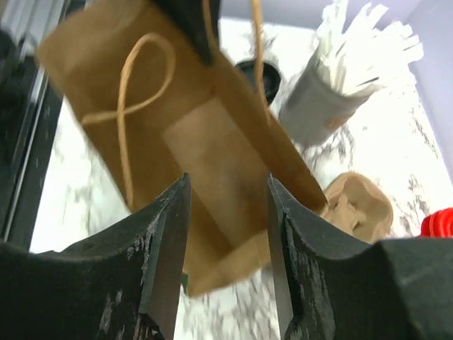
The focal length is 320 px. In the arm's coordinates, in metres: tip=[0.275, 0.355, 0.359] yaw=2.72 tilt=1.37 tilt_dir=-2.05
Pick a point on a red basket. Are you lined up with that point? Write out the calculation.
Red basket: pixel (448, 222)
Going straight down, the gripper lands at: (174, 274)
Offset right in the image ≈ 0.227 m
Offset up in the image ≈ 0.020 m
Image right, in the arm's axes = (cos(yaw), sin(yaw)) = (cos(2.72), sin(2.72)) = (-0.912, 0.409)
Image up, in the arm's axes = (-sin(yaw), cos(yaw)) = (-0.409, -0.912)
Move = offset right × image right + offset up × image up = 0.227 × (-0.912, 0.409) + 0.020 × (-0.409, -0.912) = (-0.215, 0.075) m
Target = tip + move = (0.275, 0.355) + (-0.215, 0.075) = (0.060, 0.430) m
Length of the move = √((-0.215)² + 0.075²) = 0.228 m
Lined up (within 0.02 m)? 0.228 ≥ 0.02, so no
